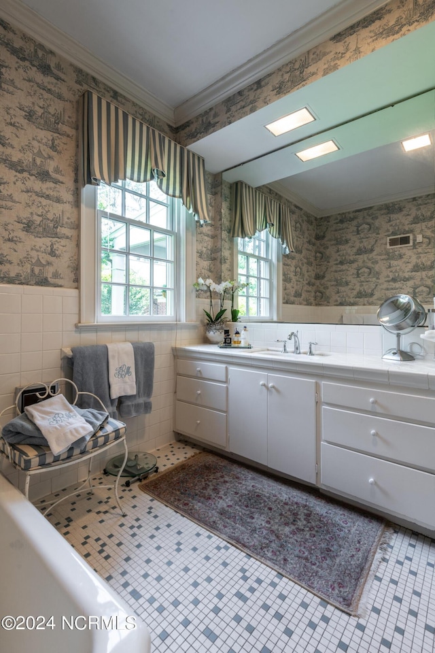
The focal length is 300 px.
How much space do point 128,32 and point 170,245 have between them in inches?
55.3

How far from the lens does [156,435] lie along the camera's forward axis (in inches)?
102

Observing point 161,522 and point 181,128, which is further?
point 181,128

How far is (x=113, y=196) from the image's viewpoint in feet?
7.57

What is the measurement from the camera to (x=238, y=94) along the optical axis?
2271 millimetres

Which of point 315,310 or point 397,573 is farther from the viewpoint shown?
point 315,310

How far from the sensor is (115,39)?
78.0 inches

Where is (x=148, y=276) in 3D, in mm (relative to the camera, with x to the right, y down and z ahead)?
(-579, -419, 2559)

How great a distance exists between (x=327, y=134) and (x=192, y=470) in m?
2.71

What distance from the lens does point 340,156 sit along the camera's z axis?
2.33m

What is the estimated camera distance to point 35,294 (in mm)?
1836

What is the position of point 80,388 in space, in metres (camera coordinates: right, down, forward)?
(-0.88, 0.40, 1.96)

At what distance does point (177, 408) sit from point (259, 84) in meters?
2.58

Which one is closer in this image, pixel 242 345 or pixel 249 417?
pixel 249 417

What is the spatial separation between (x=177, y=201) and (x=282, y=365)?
1.79 meters

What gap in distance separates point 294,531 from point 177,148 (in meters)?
2.87

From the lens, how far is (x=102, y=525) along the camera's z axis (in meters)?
1.65

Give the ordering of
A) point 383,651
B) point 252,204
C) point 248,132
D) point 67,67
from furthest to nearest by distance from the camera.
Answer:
point 252,204, point 248,132, point 67,67, point 383,651

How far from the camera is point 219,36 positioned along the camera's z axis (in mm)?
1967

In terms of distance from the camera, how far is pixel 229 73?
2.24m

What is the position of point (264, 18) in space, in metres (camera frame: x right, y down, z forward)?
(0.28, -1.87, 1.85)

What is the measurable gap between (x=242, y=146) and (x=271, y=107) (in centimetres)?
51

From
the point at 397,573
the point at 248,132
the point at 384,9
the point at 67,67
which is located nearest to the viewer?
the point at 397,573
